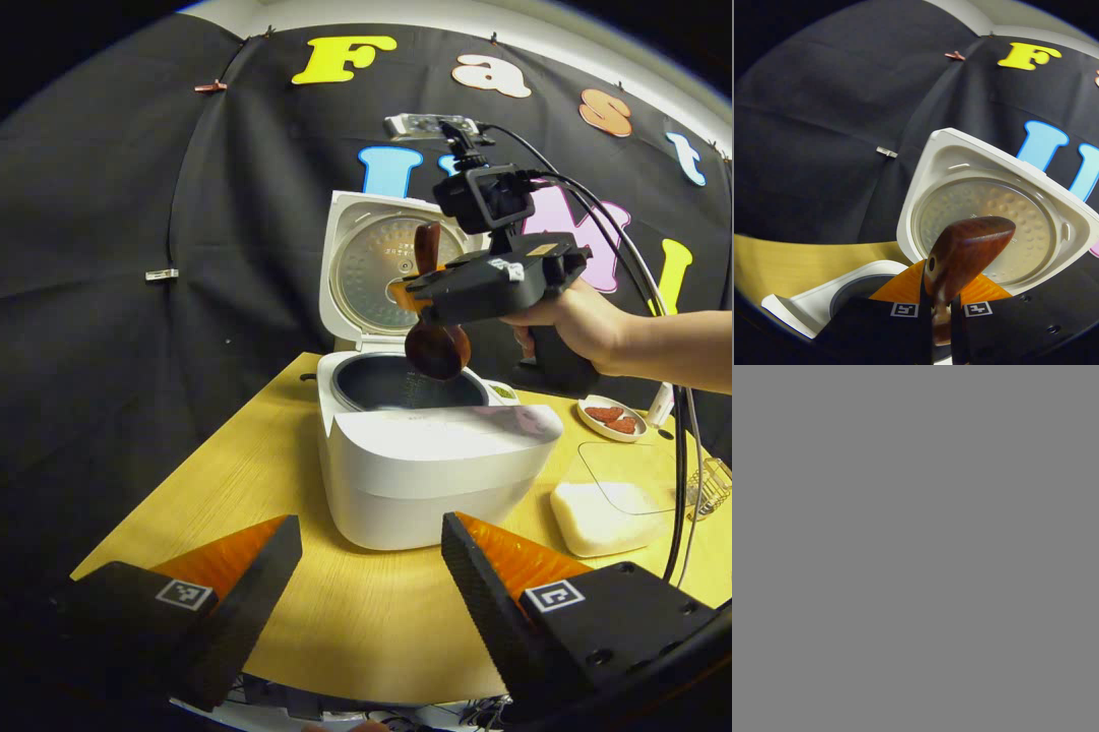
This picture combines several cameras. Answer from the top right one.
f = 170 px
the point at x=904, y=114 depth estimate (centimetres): 67.2
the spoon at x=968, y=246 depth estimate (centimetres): 5.8
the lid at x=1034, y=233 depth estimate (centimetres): 14.8
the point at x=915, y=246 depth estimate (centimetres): 24.4
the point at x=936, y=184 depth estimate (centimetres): 19.6
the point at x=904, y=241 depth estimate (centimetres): 24.8
